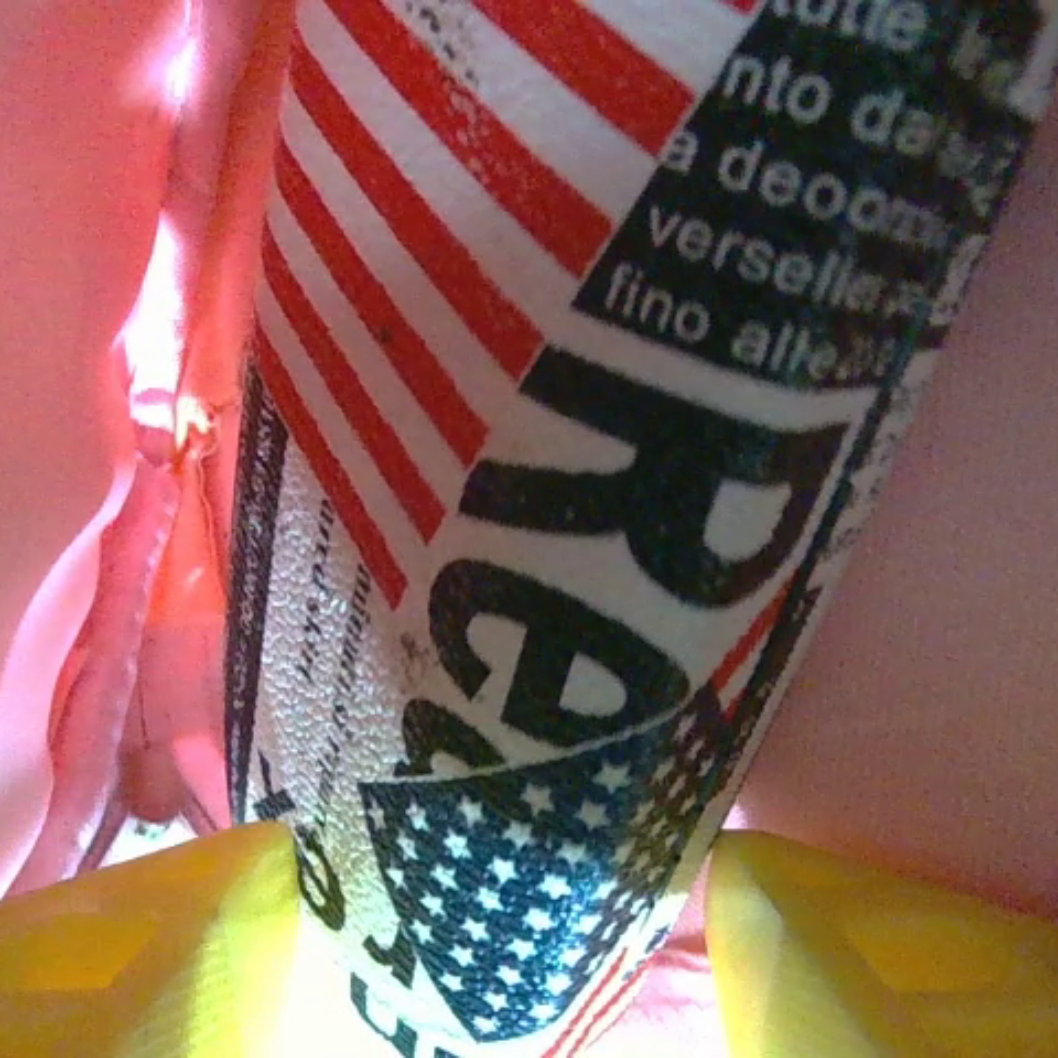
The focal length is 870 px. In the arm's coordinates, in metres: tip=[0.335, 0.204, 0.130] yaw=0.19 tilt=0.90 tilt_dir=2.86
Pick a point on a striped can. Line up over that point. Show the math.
Striped can: pixel (545, 441)
Spot straight below the gripper: (505, 871)
Offset right in the picture ~ 0.019 m
Offset up in the picture ~ 0.045 m
Picture right, in the arm's axes = (cos(yaw), sin(yaw)) = (cos(0.19), sin(0.19)) = (0.982, 0.189)
Picture up, in the arm's axes = (-sin(yaw), cos(yaw)) = (-0.189, 0.982)
Move = offset right * picture right + offset up * picture up = 0.019 * (0.982, 0.189) + 0.045 * (-0.189, 0.982) = (0.010, 0.048) m
New position = tip + move = (0.335, 0.204) + (0.010, 0.048) = (0.345, 0.252) m
Distance to move = sqrt(0.010**2 + 0.048**2) = 0.049 m
Already lined up (within 0.02 m)? 0.049 >= 0.02, so no
